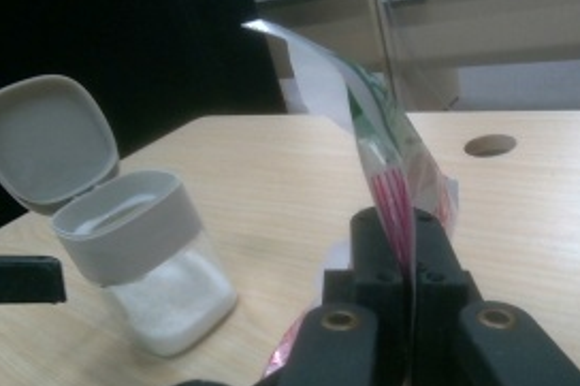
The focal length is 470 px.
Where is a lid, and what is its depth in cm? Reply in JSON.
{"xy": [37, 126], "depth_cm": 29.4}
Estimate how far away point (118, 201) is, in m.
0.315
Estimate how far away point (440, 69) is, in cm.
187.6
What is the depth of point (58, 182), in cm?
30.8
